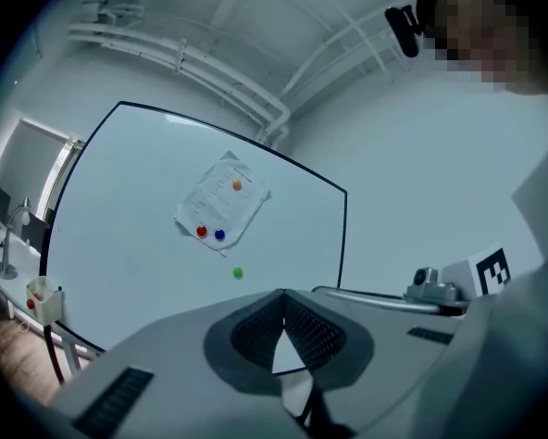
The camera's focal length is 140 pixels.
Does pixel <280, 159> or the green magnet at <238, 273> sit farther from the camera? Tell me briefly. pixel <280, 159>
Can you see whether pixel <238, 192> or pixel <371, 181> is farther from the camera? Tell me briefly. Pixel <371, 181>, it's more distant.
Looking at this photo, what's the depth of pixel <399, 215>? A rough figure will do. Tell me briefly. Close to 64 cm.
From where this photo was taken, how far away is pixel <331, 131>? A rough figure will do. Tell me briefly. The camera is 128 cm from pixel <331, 131>.
Pixel <273, 230> from the green magnet at <238, 273>, distance? A rough figure will do. Tell me briefly. roughly 19 cm
